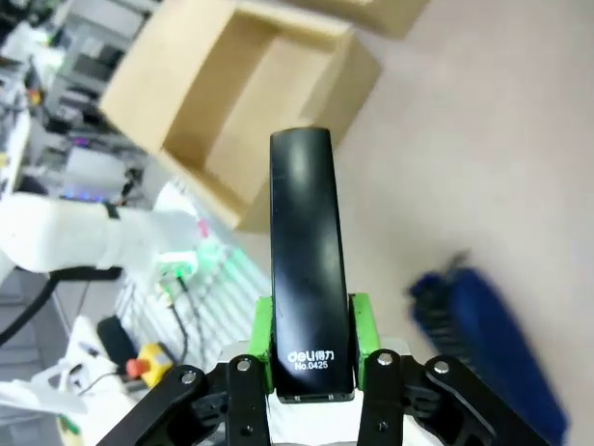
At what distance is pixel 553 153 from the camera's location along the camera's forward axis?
272 millimetres

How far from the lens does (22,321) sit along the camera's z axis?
1.570ft

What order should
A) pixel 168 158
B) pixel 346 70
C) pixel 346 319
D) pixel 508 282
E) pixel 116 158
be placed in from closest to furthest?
1. pixel 346 319
2. pixel 508 282
3. pixel 346 70
4. pixel 168 158
5. pixel 116 158

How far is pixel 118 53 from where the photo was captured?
1.796m

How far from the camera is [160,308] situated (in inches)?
29.48

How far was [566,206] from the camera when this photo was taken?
0.860 feet

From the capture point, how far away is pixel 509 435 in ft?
0.216

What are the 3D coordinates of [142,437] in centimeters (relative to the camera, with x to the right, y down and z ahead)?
(-4.1, 5.6, 7.4)

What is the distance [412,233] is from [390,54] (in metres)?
0.209

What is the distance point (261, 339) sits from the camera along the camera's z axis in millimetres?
121

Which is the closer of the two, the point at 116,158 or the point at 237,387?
the point at 237,387

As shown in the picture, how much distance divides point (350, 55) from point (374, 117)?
3.06 inches

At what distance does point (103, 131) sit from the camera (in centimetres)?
184.9

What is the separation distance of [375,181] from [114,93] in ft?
1.446

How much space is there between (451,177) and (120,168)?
2.133m

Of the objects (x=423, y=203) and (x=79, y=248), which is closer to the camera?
(x=423, y=203)

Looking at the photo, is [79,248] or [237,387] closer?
[237,387]

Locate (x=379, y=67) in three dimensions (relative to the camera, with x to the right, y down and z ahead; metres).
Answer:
(0.094, -0.178, 0.369)

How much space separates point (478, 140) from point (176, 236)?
0.543 metres

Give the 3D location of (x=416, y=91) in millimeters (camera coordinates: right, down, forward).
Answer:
(130, -144, 353)

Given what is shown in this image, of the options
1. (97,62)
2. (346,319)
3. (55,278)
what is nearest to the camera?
(346,319)

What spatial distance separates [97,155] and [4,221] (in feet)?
5.685

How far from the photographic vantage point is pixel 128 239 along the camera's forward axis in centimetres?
56.9
